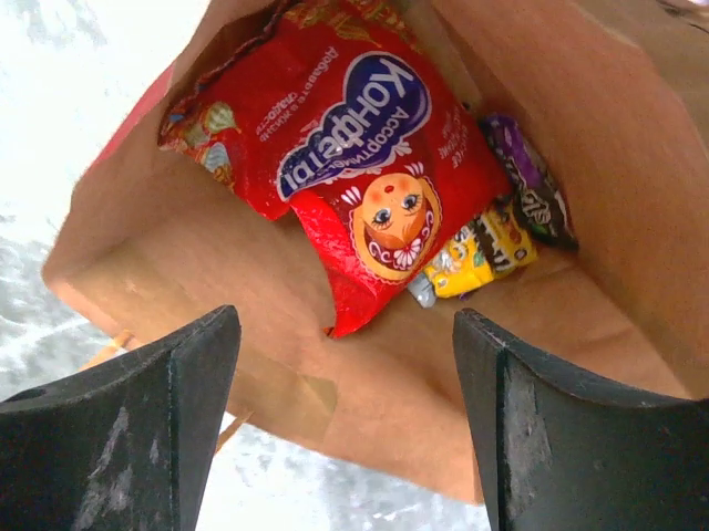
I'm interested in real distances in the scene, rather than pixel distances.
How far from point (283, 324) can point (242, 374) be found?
1.93 inches

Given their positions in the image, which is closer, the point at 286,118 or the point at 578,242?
the point at 286,118

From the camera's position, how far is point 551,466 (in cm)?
7.2

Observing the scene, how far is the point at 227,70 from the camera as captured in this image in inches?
10.65

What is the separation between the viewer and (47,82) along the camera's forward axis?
28.9 cm

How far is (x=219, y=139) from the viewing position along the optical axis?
0.252 metres

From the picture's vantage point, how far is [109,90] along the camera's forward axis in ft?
1.000

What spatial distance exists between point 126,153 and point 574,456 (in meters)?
0.219

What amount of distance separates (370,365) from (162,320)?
0.429 feet

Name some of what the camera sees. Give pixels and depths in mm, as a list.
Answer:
- red packet (345,145): 261 mm

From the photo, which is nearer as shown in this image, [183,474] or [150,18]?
[183,474]

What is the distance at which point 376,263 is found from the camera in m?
0.268

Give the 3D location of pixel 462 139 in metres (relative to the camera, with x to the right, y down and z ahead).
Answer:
(0.070, -0.086, 0.305)

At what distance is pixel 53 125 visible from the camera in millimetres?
292

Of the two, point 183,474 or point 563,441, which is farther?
point 183,474

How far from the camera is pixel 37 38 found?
0.935ft

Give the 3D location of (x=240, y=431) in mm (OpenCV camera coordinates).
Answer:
(-101, 141, 360)

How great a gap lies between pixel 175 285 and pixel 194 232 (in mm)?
40
